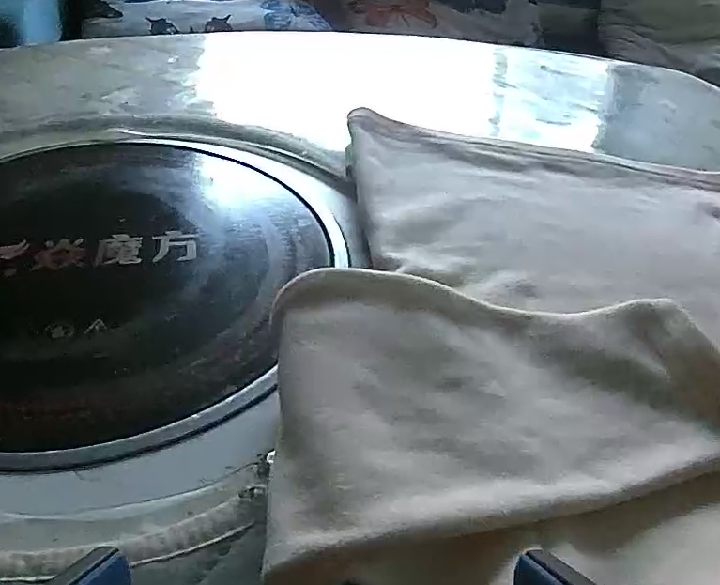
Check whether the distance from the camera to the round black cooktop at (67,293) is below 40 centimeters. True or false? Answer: True
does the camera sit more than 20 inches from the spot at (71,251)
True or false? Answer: False
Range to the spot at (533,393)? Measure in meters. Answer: Close to 0.219 meters.
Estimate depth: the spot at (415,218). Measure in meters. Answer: It's 0.313 meters away.
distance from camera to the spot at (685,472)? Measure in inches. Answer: It's roughly 8.0 inches from the lens.
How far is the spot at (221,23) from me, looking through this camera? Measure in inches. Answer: It's about 59.0 inches away.
